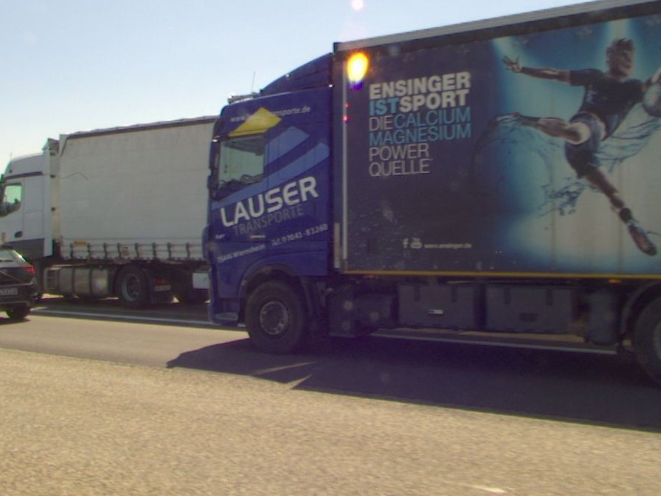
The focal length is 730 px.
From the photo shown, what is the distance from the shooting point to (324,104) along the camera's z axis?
9484 millimetres

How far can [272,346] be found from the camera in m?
9.82

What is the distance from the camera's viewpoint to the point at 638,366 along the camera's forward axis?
885cm

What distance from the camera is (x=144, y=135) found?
16.1 metres

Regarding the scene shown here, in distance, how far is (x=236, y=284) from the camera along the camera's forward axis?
10.2 meters

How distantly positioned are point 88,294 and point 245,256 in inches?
330

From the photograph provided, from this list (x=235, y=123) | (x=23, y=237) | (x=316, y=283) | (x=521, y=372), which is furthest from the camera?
(x=23, y=237)

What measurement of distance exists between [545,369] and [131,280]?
10708mm

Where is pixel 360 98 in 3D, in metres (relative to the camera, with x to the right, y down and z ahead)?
(0.37, -1.81, 9.13)

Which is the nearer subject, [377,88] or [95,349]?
[377,88]

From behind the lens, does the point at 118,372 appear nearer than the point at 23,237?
Yes

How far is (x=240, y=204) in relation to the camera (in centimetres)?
1018

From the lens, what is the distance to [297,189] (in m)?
9.64

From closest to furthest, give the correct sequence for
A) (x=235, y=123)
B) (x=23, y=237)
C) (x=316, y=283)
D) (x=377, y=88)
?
(x=377, y=88) → (x=316, y=283) → (x=235, y=123) → (x=23, y=237)

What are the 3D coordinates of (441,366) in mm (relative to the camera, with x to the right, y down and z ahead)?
(1333, 1374, 8773)

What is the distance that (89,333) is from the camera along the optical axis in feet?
39.5

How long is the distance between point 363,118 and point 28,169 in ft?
40.2

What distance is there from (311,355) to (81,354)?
311 centimetres

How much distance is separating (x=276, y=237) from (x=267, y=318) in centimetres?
108

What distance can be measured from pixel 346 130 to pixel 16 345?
575cm

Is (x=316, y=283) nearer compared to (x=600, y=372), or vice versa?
(x=600, y=372)

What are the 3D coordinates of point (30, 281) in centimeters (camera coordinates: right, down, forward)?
(-584, 62, 1410)

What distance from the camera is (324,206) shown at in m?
9.42
